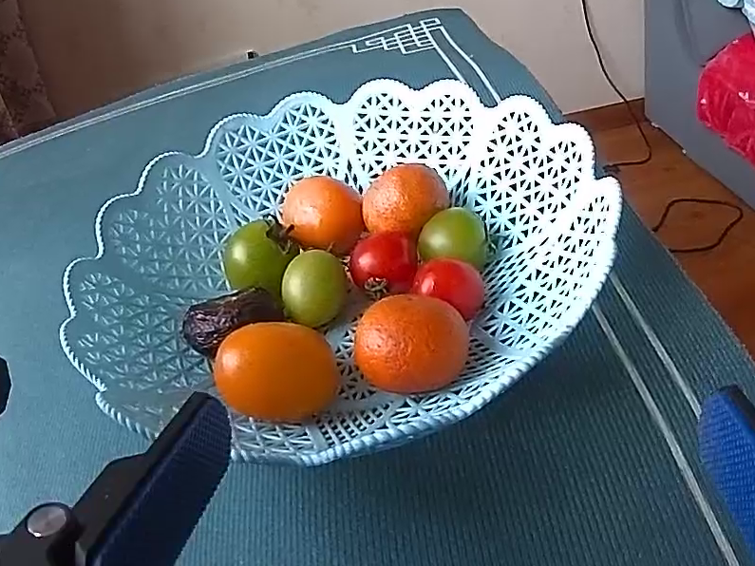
If the image is read out row by row starting from the top, is the orange @ (409, 340) reached before the green tomato @ (451, 233)?
=> no
If the photo were rotated a quarter turn counterclockwise, would the light blue lattice basket @ (519, 169) end up nearer the top or bottom?
=> top
